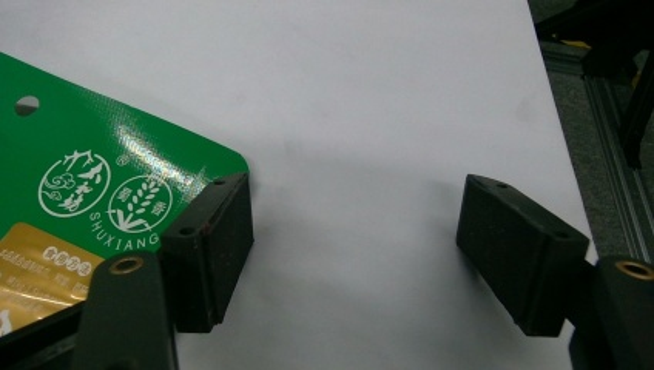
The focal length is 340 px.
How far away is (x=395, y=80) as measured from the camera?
137 millimetres

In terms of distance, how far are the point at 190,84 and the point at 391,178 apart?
8.8cm

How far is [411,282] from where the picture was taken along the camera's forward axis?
0.322 feet

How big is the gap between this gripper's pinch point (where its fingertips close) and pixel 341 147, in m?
0.022

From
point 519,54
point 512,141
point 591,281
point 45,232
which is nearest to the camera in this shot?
point 591,281

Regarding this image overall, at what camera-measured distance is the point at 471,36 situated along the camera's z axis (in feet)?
0.495

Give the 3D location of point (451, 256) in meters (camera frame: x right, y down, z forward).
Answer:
(0.038, 0.022, 0.102)

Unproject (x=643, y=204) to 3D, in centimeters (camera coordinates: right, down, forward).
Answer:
(73.7, 4.5, 77.3)

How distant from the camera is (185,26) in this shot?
5.99 inches

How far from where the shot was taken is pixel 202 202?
7.5 cm

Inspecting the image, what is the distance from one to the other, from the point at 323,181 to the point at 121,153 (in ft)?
0.215

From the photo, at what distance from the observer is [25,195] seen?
0.100 metres

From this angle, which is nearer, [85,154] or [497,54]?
[85,154]

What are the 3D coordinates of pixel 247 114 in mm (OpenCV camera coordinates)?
(-30, -27, 128)

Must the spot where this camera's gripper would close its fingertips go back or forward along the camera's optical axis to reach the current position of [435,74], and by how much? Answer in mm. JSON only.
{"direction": "forward", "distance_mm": 27}

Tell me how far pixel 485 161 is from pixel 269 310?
0.088m

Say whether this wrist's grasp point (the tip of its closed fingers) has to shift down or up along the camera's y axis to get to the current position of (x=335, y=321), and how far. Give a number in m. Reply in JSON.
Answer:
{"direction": "down", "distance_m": 0.031}

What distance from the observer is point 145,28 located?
15.1cm

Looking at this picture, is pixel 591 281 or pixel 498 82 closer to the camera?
pixel 591 281

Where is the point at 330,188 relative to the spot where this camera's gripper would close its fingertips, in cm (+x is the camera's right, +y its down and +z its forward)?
(-0.7, -0.5, 0.0)

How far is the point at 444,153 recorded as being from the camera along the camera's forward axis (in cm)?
12.0

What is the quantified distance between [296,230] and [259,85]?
6.4cm

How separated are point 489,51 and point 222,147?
0.396 ft

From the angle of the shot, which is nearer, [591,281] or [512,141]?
[591,281]

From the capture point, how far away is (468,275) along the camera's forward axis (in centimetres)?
10.0

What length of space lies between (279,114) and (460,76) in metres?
0.076

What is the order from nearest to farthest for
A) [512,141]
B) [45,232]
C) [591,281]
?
[591,281] < [45,232] < [512,141]
